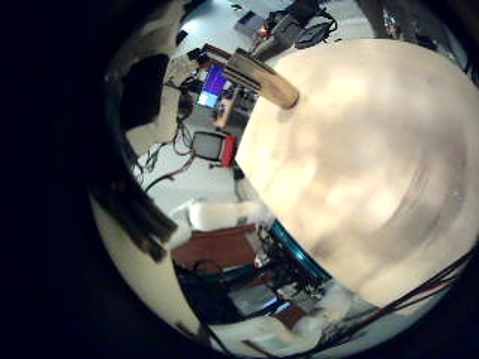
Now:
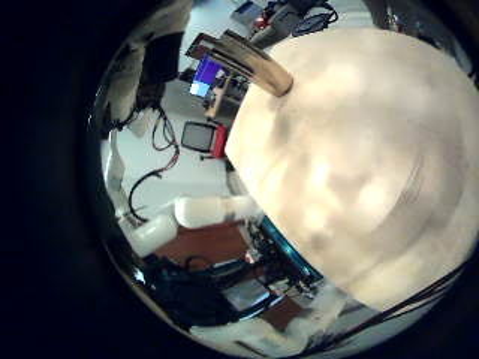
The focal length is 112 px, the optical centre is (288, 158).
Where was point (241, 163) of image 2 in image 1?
[252, 172]
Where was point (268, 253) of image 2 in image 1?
[278, 257]
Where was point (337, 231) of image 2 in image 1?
[345, 233]
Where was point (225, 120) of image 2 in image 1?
[233, 130]
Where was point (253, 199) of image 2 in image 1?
[265, 204]
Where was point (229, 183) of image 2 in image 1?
[237, 190]
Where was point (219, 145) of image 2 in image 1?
[228, 154]
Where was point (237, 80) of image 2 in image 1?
[243, 91]
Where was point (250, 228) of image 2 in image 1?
[260, 232]
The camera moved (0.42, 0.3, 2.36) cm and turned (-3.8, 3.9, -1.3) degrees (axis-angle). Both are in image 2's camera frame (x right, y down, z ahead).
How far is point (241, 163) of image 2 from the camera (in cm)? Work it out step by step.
In image 1: (252, 172)
Lens distortion: small
Without the rotation = (252, 172) rotated by (3.8, -3.9, 1.3) degrees = (243, 164)
Shift in x = 243 − 241 = 2 px, too small to triangulate
Depth ≈ 45.3 cm
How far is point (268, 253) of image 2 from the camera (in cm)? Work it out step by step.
In image 1: (278, 257)
Lens distortion: too large to triangulate
Depth ≈ 40.1 cm
